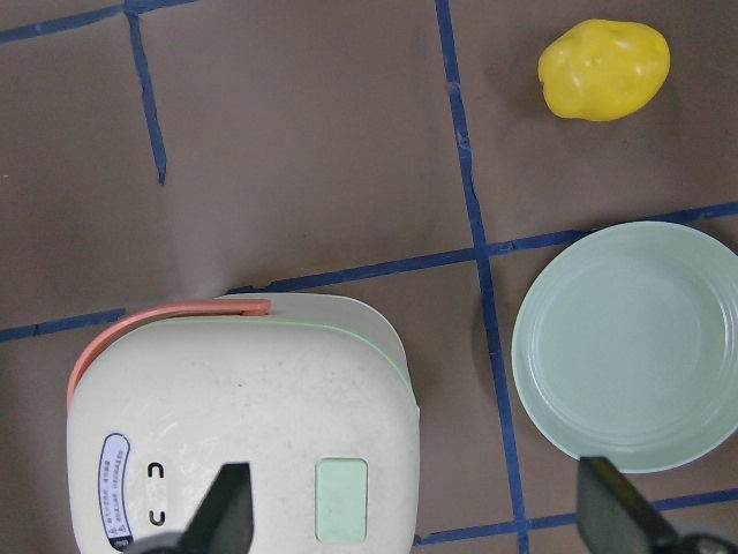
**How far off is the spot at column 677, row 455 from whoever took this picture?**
43.0 cm

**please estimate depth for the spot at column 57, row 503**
47.6 cm

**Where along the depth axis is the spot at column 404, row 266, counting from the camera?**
43.9 cm

